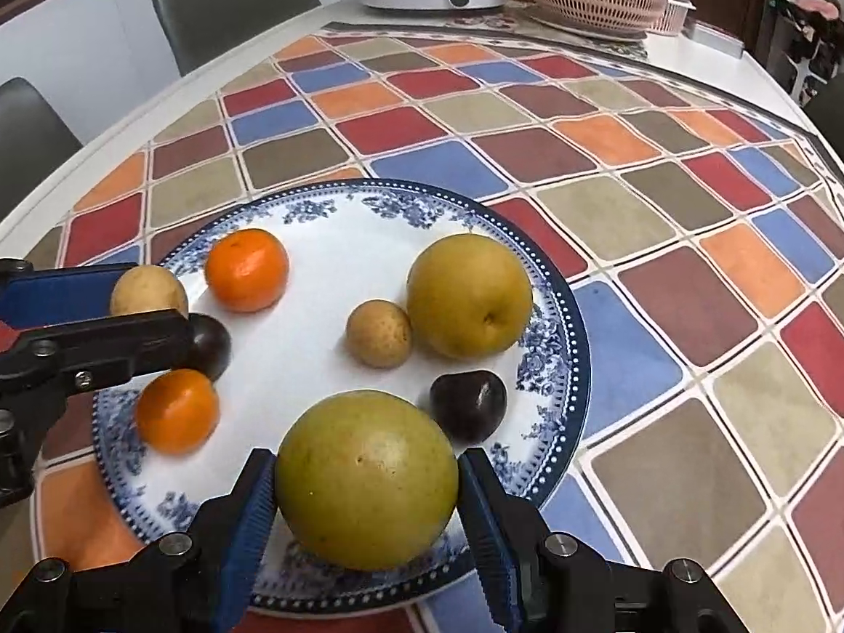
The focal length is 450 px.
Which has less clearance from the photo's top edge, the large green-yellow fruit at pixel <366, 472> or the smaller orange at pixel <245, 269>?
Answer: The smaller orange.
If a person looks straight into the lens, is the smaller orange at pixel <245, 269> on their right side relative to the tan round fruit at pixel <379, 334>?
Answer: Yes.
If a horizontal line swept up the image from its bottom edge, which would it touch first, the tan round fruit at pixel <379, 334> or the large green-yellow fruit at pixel <366, 472>?
Answer: The large green-yellow fruit.
Swinging the camera to the right, is the smaller orange at pixel <245, 269> lost from view later or earlier than the middle of the current shot?
Answer: Earlier.
